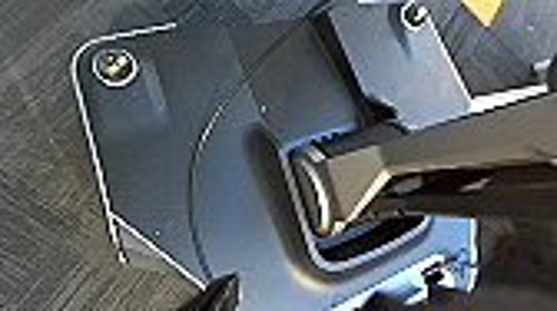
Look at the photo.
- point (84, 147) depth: 60.6 cm.
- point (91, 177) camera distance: 60.5 cm.
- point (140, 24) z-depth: 66.6 cm.
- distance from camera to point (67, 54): 60.7 cm.
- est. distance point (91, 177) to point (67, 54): 25.7 cm.
